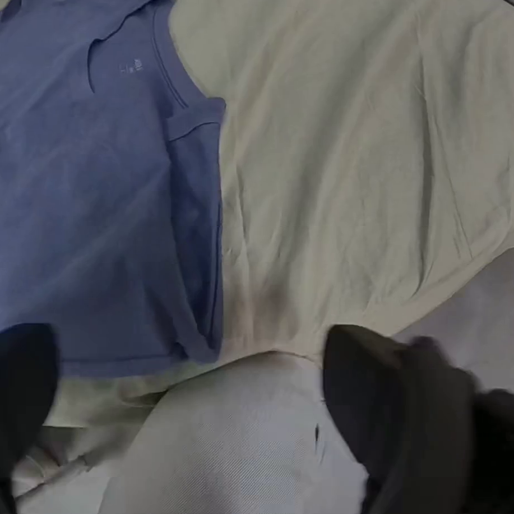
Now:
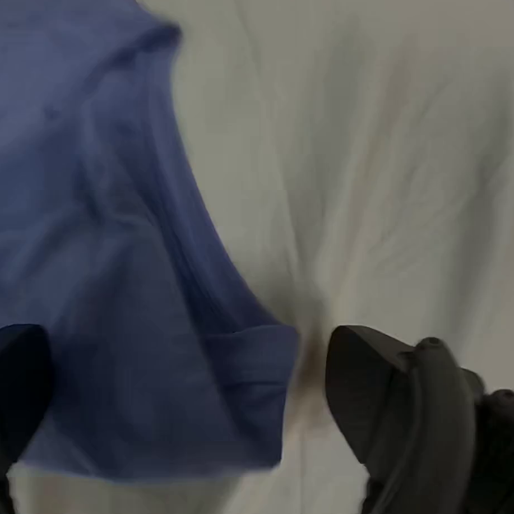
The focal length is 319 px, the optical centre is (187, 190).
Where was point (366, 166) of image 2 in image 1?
[273, 34]
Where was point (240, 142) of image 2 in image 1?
[204, 33]
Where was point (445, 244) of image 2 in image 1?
[323, 61]
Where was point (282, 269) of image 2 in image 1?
[222, 75]
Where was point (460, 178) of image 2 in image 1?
[338, 35]
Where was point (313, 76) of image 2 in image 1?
[249, 2]
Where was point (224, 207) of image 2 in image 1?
[194, 57]
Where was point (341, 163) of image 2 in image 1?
[258, 34]
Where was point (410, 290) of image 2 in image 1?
[298, 79]
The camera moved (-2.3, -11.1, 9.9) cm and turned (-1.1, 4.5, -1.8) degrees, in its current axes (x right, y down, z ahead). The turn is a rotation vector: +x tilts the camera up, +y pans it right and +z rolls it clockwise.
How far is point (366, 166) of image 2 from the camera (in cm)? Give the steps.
In image 1: (273, 34)
Lens distortion: too large to triangulate
Estimated depth ≈ 12.1 cm
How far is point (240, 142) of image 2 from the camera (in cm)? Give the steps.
In image 1: (204, 33)
Lens distortion: too large to triangulate
Estimated depth ≈ 13.7 cm
